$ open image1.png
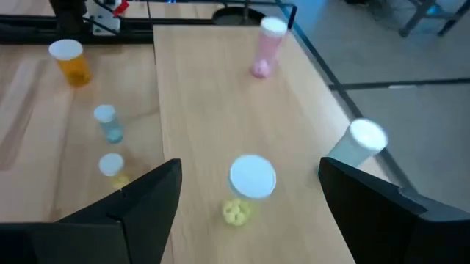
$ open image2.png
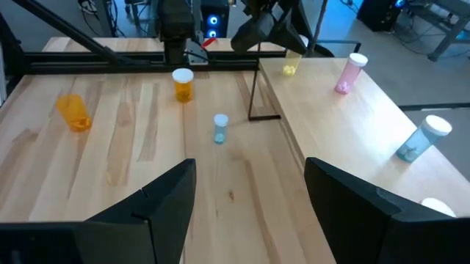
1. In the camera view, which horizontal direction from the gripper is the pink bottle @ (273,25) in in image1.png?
Right
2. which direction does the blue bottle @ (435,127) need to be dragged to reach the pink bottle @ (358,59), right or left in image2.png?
Left
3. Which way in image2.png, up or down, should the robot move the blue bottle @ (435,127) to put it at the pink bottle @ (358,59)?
Up
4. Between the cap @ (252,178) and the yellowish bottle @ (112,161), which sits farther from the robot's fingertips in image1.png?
The yellowish bottle
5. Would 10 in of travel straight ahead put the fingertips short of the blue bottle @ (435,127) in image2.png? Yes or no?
No
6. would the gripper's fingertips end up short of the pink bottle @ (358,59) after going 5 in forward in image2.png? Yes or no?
Yes
